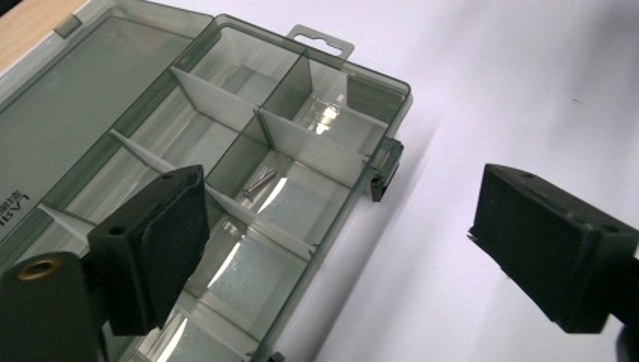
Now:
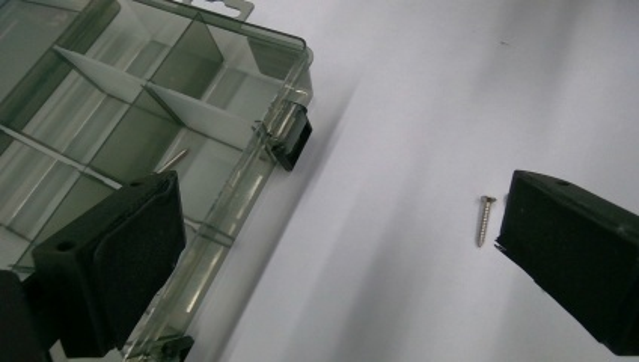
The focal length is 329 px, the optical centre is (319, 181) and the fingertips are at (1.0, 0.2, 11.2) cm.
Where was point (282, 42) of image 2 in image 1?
[385, 84]
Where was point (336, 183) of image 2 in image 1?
[419, 217]
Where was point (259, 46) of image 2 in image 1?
[358, 84]
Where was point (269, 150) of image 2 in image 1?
[368, 181]
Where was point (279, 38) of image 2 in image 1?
[383, 80]
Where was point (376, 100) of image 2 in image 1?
[456, 142]
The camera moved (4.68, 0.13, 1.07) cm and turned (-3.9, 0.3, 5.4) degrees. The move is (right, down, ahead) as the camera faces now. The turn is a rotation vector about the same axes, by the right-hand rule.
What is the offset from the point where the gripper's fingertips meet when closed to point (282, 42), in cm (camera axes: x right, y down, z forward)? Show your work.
Same point in image 1: (385, 84)
Lens distortion: small
With the camera's turn undone = (385, 84) rotated by (3.9, -0.3, -5.4) degrees = (374, 53)
Shift in x = 374 − 282 = 92 px
Pixels from centre = 374 − 319 = 55 px
Depth = (focal length × move right − pixels from centre × move ahead) ÷ shift = (329 × 4.68 − 55 × 1.07) ÷ 92 = (1539.72 − 58.85) ÷ 92 = 1480.87 ÷ 92 = 16.1 cm
Right of the camera = (x − centre x) × depth ÷ focal length = (282 − 319) × 16.1 ÷ 329 = -1.8 cm
Down from the camera = (y − centre y) × depth ÷ focal length = (42 − 181) × 16.1 ÷ 329 = -6.8 cm
From the fingertips = (right, down, depth) − fingertips = (-1.8, -6.8, 16.1) − (1.0, 0.2, 11.2) = (-2.8, -7.0, 4.9) cm
Between the fingers? no
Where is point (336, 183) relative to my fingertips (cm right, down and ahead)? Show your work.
Same point in image 1: (419, 217)
Lens distortion: small
With the camera's turn undone = (419, 217) rotated by (3.9, -0.3, -5.4) degrees = (419, 185)
Shift in x = 419 − 336 = 83 px
Pixels from centre = 419 − 319 = 100 px
Depth = (focal length × move right − pixels from centre × move ahead) ÷ shift = (329 × 4.68 − 100 × 1.07) ÷ 83 = (1539.72 − 107) ÷ 83 = 1432.72 ÷ 83 = 17.3 cm
Right of the camera = (x − centre x) × depth ÷ focal length = (336 − 319) × 17.3 ÷ 329 = 0.9 cm
Down from the camera = (y − centre y) × depth ÷ focal length = (183 − 181) × 17.3 ÷ 329 = 0.1 cm
From the fingertips = (right, down, depth) − fingertips = (0.9, 0.1, 17.3) − (1.0, 0.2, 11.2) = (-0.1, -0.1, 6.1) cm
Between the fingers? no
